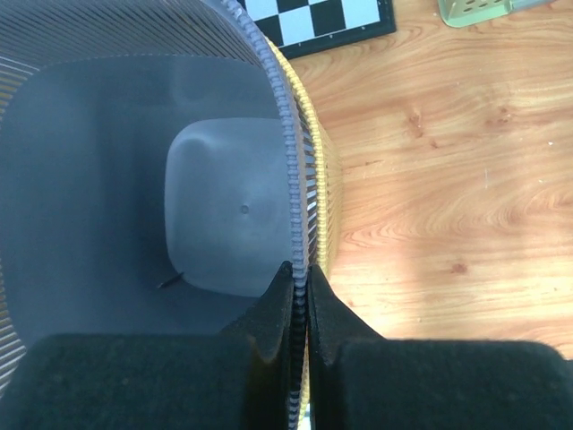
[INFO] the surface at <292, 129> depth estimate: 12.0 centimetres
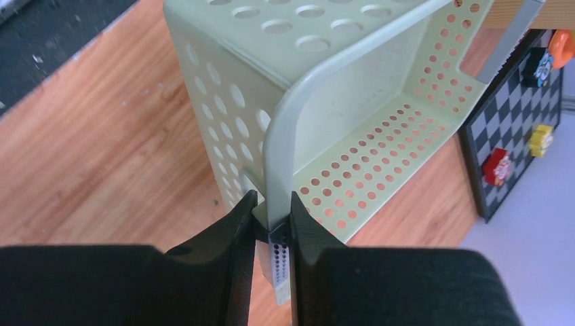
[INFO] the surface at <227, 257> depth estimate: 7.0 centimetres
